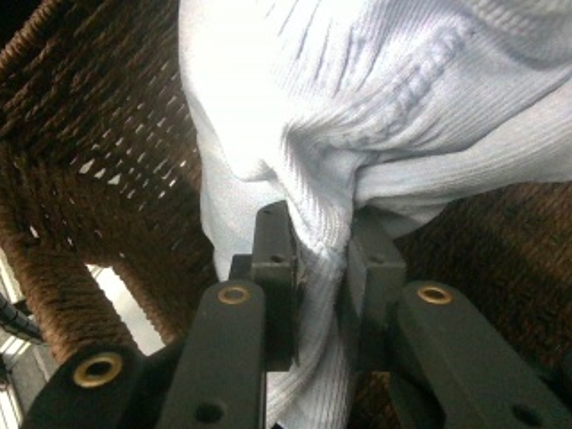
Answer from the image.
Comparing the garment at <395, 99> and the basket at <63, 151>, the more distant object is the basket.
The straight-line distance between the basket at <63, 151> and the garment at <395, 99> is 193 mm.
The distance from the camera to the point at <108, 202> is 225 mm.
